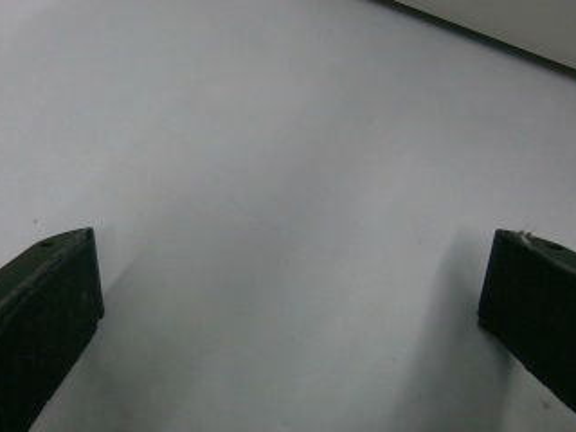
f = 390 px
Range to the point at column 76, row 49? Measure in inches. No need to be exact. Approx. 5 inches.
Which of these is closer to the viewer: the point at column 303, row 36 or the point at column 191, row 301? The point at column 191, row 301.
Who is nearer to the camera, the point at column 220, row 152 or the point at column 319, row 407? The point at column 319, row 407.
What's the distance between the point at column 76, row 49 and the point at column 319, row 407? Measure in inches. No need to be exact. Approx. 6 inches.
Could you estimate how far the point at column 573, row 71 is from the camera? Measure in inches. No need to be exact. Approx. 6 inches.
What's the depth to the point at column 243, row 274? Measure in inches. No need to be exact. Approx. 4 inches.
